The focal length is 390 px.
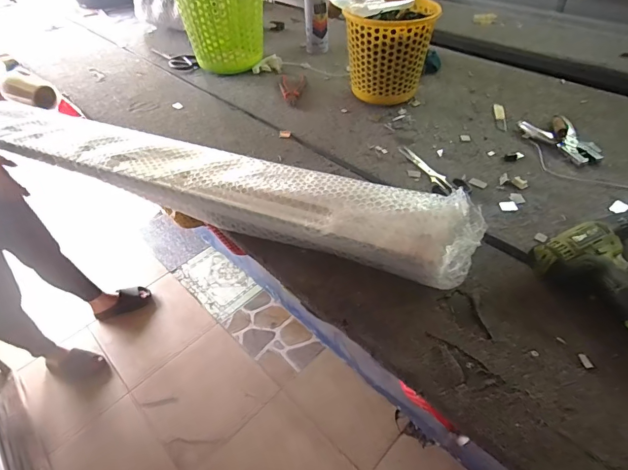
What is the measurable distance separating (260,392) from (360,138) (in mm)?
1040

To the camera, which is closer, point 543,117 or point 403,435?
point 543,117

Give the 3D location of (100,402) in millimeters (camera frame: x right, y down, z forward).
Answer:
(-786, 611, 1485)

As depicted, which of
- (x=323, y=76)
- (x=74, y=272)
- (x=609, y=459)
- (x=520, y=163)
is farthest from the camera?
(x=74, y=272)

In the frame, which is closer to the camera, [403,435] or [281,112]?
[281,112]

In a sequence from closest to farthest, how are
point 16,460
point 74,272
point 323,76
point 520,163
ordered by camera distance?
point 520,163, point 323,76, point 16,460, point 74,272

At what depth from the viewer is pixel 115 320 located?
5.673 ft

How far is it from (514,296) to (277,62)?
84.7cm

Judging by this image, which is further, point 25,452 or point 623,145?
point 25,452

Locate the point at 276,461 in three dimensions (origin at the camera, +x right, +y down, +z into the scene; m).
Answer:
(-0.122, 0.730, 1.320)

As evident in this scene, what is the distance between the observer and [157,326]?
169.8cm

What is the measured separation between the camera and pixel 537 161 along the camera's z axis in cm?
72.3

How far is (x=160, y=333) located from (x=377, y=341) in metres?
1.41

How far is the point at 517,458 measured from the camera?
40.8 cm

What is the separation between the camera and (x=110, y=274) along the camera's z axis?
1919 mm

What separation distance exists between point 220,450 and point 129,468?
0.29 meters

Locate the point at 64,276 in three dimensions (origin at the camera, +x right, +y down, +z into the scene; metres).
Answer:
(-0.929, 0.151, 1.473)

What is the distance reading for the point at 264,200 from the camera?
0.60 metres

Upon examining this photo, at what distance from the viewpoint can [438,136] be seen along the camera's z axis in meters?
0.80

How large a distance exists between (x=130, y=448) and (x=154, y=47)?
131.9 centimetres

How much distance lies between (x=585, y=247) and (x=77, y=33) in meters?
1.59

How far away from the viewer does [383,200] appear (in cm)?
55.0

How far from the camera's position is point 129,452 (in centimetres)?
135.1
